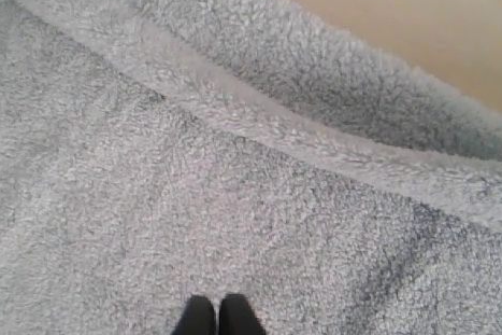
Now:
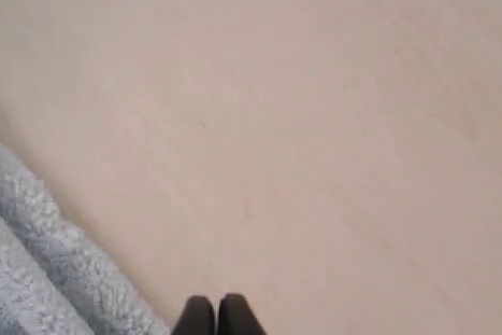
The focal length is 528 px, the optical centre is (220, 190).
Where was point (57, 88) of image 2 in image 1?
out of view
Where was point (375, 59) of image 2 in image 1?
out of view
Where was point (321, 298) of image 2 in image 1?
out of view
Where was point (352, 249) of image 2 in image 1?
out of view
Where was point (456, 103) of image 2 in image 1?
out of view
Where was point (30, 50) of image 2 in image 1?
out of view
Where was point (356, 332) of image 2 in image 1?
out of view
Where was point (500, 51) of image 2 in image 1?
out of view
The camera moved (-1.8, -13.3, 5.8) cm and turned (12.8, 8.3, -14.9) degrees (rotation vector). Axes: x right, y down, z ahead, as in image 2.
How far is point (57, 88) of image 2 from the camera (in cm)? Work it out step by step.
Match in image 1: out of view, so can't triangulate
Depth by eye ≈ 20.4 cm
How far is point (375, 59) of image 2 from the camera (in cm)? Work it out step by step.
Match in image 1: out of view, so can't triangulate
Depth by eye ≈ 21.7 cm
